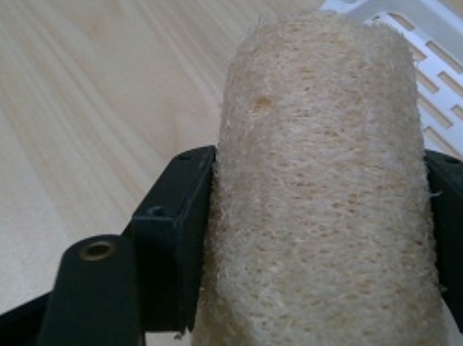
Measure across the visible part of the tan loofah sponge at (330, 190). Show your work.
Real size: about 4.3 cm
Edge pixels: (214, 190), (426, 190)
Size in the image = 426 - 214 = 212 px
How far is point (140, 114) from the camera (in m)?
0.175
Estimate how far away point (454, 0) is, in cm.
20.7
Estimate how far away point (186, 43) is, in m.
0.192
